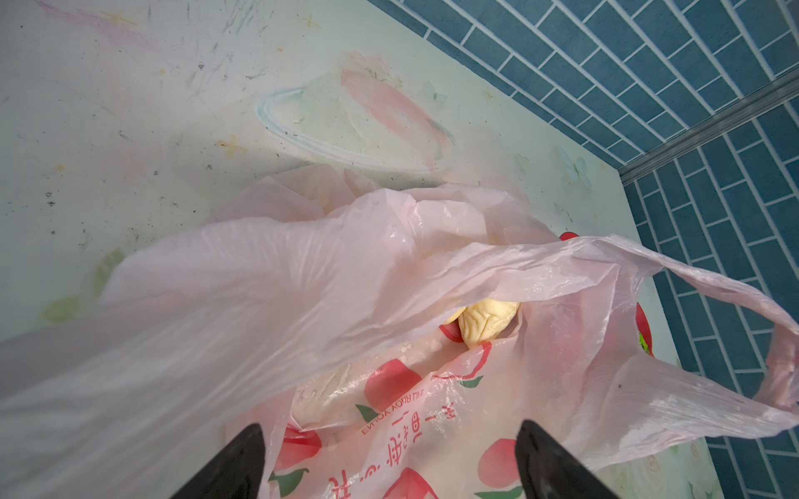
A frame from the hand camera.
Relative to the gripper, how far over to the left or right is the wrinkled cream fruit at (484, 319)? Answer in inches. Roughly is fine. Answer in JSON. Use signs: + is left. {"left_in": -4}
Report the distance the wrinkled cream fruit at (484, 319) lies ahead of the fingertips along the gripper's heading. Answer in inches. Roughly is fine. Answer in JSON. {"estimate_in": 6}
